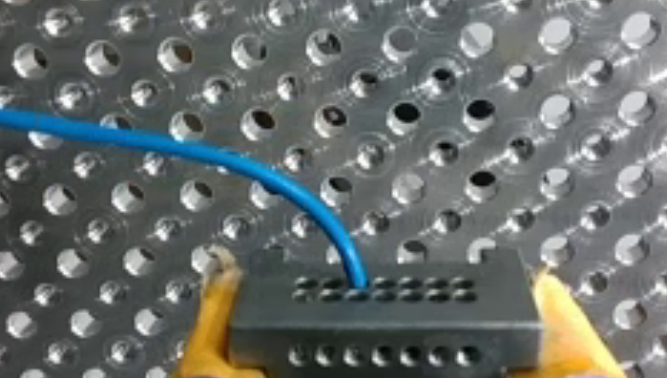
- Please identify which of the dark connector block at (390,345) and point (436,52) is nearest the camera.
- the dark connector block at (390,345)
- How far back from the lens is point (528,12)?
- approximately 21.6 cm
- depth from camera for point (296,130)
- approximately 23.5 cm
